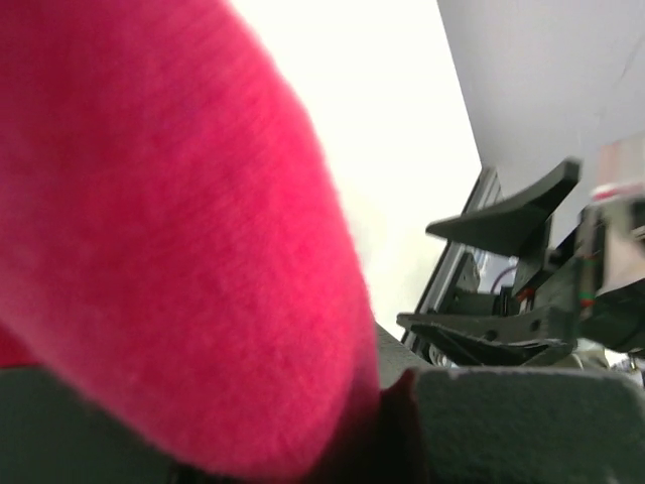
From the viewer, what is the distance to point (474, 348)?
25.7 centimetres

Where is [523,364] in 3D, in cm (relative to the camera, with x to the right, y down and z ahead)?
(11.5, 6.7, 22.7)

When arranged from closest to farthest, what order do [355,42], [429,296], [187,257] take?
[187,257]
[355,42]
[429,296]

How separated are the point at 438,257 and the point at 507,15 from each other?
1.162 feet

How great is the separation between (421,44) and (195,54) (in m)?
0.544

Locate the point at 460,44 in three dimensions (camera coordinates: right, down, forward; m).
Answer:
(0.207, -0.311, 0.599)

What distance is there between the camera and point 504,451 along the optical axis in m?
0.028

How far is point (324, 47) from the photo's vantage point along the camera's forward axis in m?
0.368

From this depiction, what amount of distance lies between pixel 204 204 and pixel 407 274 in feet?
1.446

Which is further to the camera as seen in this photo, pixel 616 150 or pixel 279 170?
pixel 616 150

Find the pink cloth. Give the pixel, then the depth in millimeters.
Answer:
(171,232), 60 millimeters

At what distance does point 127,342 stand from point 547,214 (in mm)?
289

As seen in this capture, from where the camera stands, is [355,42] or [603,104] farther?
[603,104]

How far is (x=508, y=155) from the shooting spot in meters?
0.687

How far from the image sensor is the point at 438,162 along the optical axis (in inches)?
21.91

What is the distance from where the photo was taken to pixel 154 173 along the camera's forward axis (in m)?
0.060

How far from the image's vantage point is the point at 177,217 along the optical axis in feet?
0.199

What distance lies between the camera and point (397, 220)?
46.4cm
